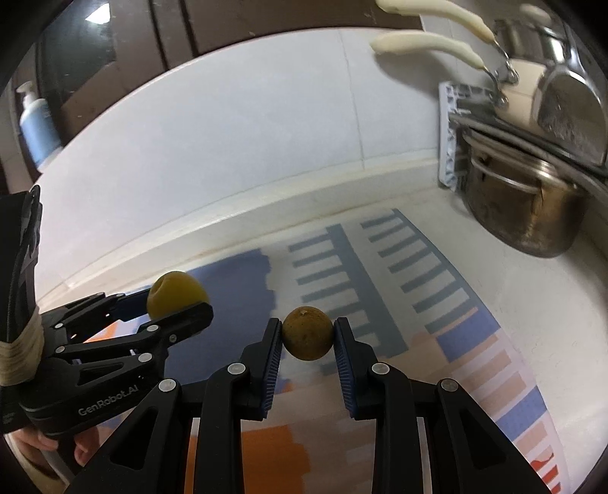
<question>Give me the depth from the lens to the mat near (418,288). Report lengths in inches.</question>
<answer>That's 8in.</answer>
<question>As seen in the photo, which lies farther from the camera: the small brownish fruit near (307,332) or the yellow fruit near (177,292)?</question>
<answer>The yellow fruit is farther.</answer>
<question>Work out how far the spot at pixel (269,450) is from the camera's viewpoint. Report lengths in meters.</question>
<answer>Roughly 0.12m.</answer>
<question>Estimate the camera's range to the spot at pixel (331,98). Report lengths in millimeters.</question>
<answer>It's roughly 224mm from the lens.</answer>
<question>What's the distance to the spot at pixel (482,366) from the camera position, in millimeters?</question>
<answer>It's roughly 125mm from the lens.</answer>
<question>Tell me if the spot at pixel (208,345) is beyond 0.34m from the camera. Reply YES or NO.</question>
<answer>NO</answer>
